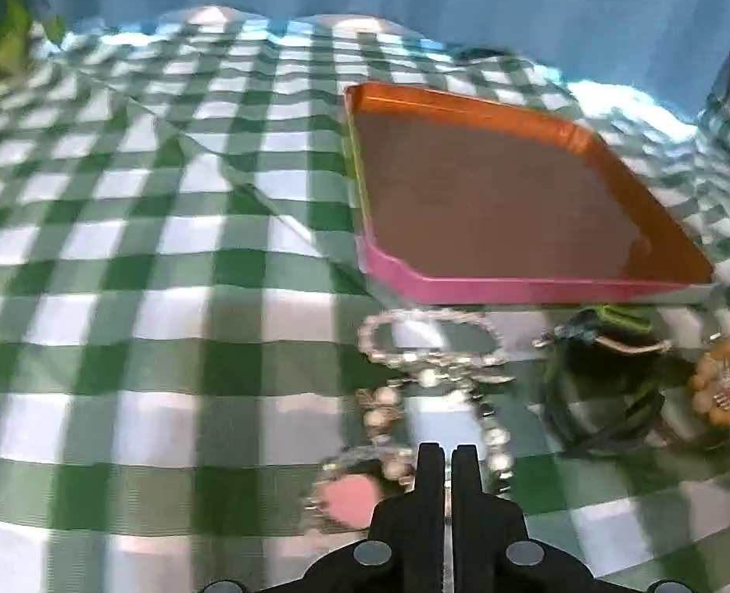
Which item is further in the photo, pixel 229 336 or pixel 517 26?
pixel 517 26

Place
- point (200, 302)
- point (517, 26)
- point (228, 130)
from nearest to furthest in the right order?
1. point (200, 302)
2. point (228, 130)
3. point (517, 26)

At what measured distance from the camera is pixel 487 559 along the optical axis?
0.247 feet

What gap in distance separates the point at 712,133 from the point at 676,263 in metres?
0.511

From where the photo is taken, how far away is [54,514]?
0.135 meters

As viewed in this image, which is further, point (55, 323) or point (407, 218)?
point (407, 218)

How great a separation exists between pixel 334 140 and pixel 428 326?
17.3 centimetres

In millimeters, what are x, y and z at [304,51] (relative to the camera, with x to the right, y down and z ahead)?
(-78, -281, 501)

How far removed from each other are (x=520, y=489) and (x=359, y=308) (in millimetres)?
108

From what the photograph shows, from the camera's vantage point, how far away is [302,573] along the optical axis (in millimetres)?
138

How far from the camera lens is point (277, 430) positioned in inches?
6.87

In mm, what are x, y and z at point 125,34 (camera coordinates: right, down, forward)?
(-315, -329, 488)

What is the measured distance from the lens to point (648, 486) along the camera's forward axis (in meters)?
0.173

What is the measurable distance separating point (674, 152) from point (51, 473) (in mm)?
663

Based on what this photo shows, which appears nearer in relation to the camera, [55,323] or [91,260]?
[55,323]

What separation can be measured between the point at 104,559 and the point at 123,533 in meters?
0.012

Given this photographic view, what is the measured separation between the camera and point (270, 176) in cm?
29.0

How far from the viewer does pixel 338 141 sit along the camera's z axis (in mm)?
333

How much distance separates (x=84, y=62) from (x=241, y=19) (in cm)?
20.7

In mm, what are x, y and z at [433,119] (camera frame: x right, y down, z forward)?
(57, -159, 408)

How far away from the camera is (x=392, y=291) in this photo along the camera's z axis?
0.772ft

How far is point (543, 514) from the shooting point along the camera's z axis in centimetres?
16.2

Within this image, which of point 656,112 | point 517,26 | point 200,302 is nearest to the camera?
point 200,302
